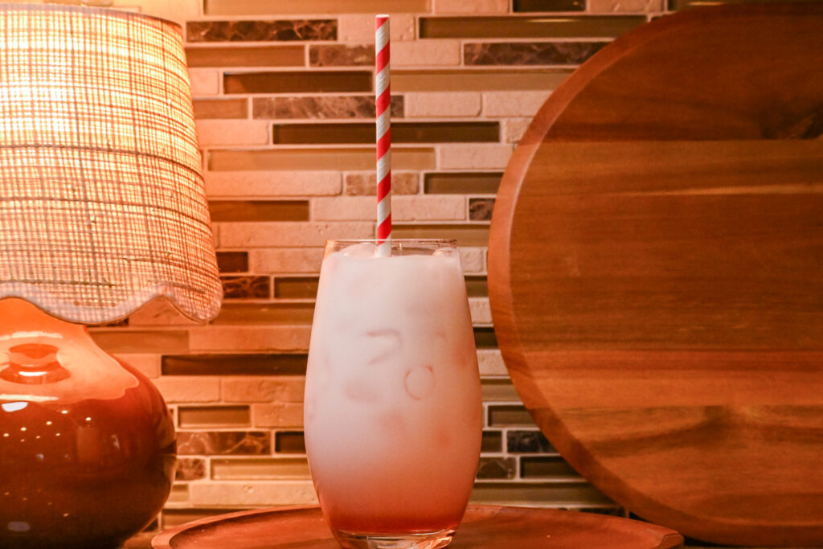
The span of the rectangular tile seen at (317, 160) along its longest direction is 14 centimeters.
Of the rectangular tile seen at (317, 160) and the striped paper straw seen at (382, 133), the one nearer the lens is the striped paper straw.
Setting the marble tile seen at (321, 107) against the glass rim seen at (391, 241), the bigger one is the marble tile.
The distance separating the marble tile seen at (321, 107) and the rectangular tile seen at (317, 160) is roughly 3 centimeters.
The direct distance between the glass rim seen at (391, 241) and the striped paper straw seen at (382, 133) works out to 5 centimeters.
